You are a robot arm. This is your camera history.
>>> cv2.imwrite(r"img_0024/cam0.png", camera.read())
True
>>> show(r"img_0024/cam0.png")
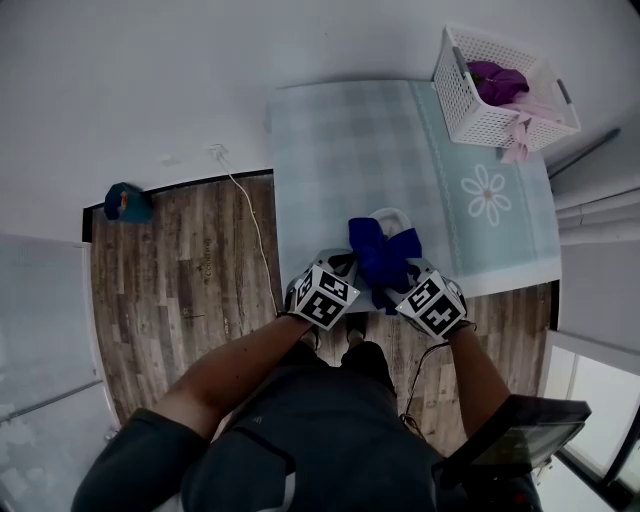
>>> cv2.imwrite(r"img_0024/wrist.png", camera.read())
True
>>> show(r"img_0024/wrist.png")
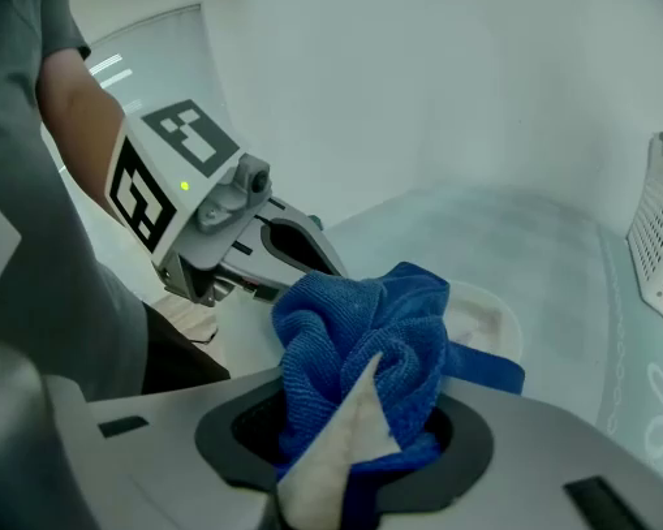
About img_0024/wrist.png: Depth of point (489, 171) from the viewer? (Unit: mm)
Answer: About 381 millimeters
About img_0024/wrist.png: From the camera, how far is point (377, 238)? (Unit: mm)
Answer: About 288 millimeters
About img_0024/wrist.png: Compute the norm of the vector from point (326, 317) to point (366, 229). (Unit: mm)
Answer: About 256 millimeters
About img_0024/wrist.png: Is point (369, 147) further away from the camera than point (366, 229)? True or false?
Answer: True
